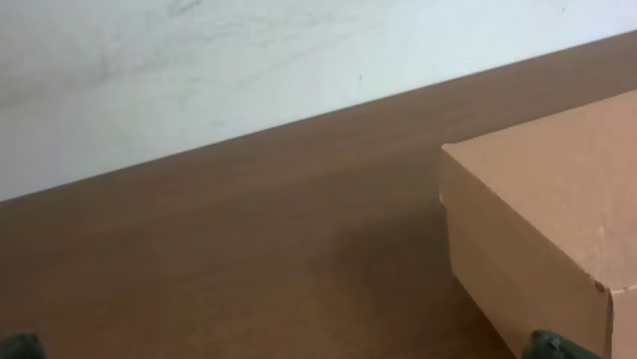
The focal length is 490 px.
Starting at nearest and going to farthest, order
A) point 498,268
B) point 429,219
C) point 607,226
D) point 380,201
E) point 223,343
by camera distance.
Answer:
point 607,226 < point 498,268 < point 223,343 < point 429,219 < point 380,201

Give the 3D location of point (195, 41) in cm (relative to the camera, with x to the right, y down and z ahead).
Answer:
(-14.8, -16.5, 57.2)

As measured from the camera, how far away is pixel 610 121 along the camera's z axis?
27.6cm

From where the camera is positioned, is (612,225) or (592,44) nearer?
(612,225)

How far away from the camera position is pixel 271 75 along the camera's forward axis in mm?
607

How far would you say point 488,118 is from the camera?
0.53 meters

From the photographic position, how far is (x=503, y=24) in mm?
624

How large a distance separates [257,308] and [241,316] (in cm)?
1.3

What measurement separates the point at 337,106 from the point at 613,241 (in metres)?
0.47

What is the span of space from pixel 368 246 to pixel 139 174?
341mm

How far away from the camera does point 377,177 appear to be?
0.48m

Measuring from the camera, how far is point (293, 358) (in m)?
0.31

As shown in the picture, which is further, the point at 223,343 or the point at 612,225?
the point at 223,343

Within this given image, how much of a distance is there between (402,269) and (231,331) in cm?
13.1

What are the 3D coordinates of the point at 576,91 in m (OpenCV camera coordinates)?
(0.278, -0.095, 0.542)

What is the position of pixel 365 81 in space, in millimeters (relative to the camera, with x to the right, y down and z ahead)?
(59, -126, 631)

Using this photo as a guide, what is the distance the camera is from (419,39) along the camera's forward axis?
24.25 inches

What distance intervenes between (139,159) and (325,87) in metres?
0.26

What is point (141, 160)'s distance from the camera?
0.63 meters

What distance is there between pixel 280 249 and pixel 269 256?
11 millimetres

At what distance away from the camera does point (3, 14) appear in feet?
1.71

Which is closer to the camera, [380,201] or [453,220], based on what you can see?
[453,220]

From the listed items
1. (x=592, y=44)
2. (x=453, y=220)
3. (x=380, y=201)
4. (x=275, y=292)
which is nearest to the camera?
(x=453, y=220)
